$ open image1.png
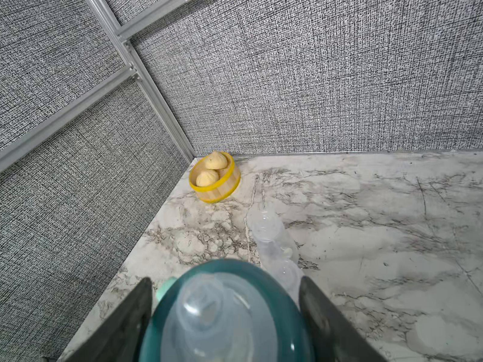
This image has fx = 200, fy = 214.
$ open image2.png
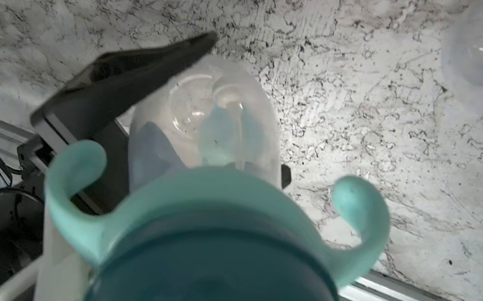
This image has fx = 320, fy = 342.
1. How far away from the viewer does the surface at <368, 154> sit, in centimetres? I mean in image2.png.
31.2
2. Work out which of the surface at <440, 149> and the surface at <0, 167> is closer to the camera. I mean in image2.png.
surface at <440, 149>
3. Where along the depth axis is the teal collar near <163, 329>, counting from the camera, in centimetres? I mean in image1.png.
7.4
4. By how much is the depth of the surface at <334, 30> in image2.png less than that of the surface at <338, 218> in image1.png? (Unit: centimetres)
20.3
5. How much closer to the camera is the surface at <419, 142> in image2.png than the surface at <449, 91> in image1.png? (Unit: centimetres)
12.7
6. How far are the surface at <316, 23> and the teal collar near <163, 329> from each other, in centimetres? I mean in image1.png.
54.4
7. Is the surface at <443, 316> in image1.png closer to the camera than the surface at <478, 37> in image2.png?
No.
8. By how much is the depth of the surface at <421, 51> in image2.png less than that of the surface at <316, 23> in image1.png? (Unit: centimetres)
16.8
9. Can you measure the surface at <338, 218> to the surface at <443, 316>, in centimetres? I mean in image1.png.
20.2
